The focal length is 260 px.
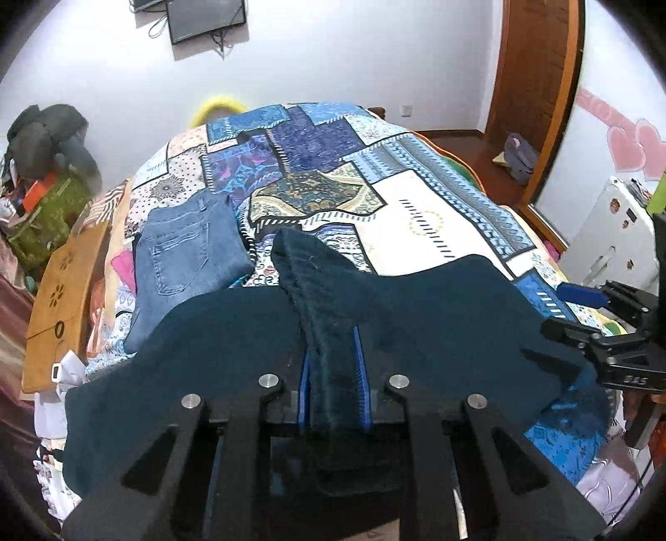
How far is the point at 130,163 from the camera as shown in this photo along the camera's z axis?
1.08 m

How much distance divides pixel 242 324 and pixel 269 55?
4.711 feet

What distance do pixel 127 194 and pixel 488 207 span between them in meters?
0.85

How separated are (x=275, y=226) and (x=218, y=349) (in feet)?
0.70

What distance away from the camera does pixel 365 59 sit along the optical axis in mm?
1163

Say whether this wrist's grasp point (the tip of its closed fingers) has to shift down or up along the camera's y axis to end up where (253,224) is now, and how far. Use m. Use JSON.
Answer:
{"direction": "up", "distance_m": 0.101}

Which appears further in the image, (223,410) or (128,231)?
(128,231)

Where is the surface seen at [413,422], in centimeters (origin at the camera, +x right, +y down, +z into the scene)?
(2.4, 4.6, 6.4)

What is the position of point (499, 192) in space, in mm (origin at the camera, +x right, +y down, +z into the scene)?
(1034, -476, 1321)

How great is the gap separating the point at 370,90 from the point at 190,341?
66.85 inches

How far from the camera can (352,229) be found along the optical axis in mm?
378

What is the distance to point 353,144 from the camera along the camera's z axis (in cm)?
55.9

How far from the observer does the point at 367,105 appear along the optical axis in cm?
143.0

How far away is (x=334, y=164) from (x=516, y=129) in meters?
1.91

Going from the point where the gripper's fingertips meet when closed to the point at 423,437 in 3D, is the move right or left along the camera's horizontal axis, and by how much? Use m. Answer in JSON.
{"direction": "right", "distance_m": 0.025}

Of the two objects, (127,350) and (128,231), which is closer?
(127,350)

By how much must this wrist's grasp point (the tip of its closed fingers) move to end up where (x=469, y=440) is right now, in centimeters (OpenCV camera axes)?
(4.1, 1.7, -7.4)

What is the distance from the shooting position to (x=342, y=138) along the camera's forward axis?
22.52 inches

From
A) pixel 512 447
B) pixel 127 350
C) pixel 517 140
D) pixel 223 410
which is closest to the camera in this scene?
pixel 512 447

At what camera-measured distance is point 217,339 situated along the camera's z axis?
204 mm

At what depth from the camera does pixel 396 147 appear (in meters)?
0.52

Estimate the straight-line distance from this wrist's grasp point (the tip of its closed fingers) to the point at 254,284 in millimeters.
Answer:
178

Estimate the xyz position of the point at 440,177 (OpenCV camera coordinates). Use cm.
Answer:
(20.0, -17.0, 43.4)

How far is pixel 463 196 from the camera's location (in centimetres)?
38.8

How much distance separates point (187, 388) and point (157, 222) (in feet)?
1.23

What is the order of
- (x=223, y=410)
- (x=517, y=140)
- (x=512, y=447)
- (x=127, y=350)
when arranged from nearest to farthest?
(x=512, y=447)
(x=223, y=410)
(x=127, y=350)
(x=517, y=140)

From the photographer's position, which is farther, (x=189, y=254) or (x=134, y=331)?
(x=189, y=254)
